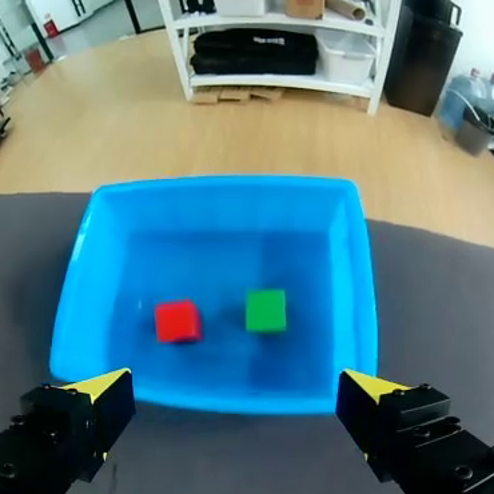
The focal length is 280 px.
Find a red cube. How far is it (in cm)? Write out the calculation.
Position in the image: (178, 321)
Endpoints: (178, 301), (178, 342)
Size in the image = 342 - 301 = 41 px
Physical size ~ 3.3 cm
Depth = focal length * physical size / size in the image = 280 * 3.3 / 41 = 22.5 cm
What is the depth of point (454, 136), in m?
1.220
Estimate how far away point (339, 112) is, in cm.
132.4
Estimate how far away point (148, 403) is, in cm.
22.4
